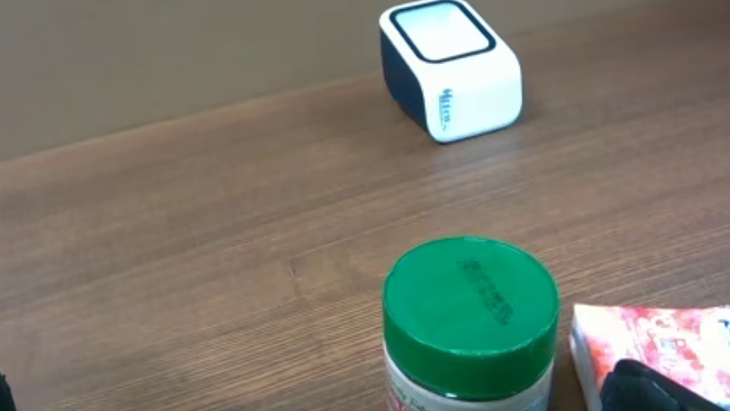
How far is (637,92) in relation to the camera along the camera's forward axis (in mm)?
533

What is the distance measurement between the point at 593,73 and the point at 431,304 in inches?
17.32

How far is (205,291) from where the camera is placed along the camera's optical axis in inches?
14.06

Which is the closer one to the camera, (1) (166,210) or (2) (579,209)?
(2) (579,209)

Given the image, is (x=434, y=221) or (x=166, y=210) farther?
(x=166, y=210)

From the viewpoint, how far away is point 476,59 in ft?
1.549

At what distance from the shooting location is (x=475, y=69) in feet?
1.529

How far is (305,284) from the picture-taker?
354mm

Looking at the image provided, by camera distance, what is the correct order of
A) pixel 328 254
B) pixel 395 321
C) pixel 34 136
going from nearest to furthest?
pixel 395 321
pixel 328 254
pixel 34 136

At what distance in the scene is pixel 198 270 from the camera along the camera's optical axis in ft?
1.229

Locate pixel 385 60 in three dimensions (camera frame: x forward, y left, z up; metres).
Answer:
(0.524, -0.017, 0.132)

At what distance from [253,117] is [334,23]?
13.3 cm

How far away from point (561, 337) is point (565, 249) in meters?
0.073

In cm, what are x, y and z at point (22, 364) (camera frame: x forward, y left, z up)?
(31.6, 20.0, -9.3)

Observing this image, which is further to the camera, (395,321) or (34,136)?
(34,136)

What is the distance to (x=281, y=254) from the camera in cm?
38.2

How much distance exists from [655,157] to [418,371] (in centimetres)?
31.5

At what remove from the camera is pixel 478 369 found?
0.200m

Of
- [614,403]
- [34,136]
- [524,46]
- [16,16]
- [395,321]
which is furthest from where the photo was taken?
[524,46]

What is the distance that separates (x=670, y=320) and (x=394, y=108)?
1.085 feet

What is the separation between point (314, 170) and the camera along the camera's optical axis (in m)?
0.469

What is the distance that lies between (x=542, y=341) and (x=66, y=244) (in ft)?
1.163

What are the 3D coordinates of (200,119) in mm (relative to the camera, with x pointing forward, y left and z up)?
(574, 170, 89)
